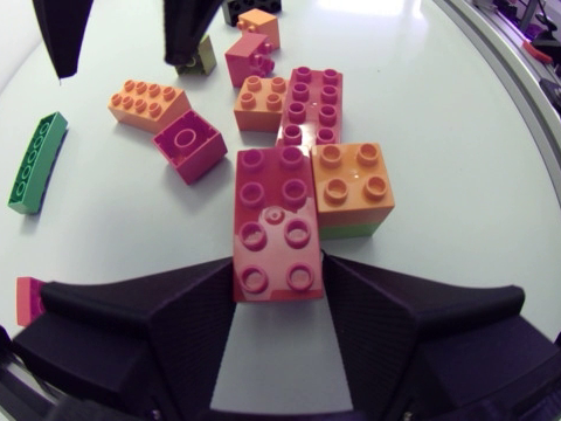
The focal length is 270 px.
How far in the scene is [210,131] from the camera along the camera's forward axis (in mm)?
142

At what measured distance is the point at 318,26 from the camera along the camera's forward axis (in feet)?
0.70

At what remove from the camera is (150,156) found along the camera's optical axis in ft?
0.54

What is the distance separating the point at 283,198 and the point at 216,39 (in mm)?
211

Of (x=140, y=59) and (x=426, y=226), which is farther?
(x=140, y=59)

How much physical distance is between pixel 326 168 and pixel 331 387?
10.2 centimetres

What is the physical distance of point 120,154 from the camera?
0.17 metres

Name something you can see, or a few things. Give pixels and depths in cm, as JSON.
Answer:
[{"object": "long red brick", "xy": [276, 222], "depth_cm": 9.6}]

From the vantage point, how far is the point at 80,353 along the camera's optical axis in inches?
1.14

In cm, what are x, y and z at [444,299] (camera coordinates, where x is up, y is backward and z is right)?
(-1.8, -4.1, 3.1)

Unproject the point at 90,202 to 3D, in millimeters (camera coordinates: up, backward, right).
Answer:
(3, -152, -134)

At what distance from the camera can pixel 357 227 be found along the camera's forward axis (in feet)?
0.39

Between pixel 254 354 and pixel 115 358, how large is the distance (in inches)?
3.76

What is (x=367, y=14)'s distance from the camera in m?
0.22

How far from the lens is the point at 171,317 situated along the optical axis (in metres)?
0.04

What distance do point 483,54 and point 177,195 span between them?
0.33 m

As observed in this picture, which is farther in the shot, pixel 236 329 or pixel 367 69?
pixel 367 69
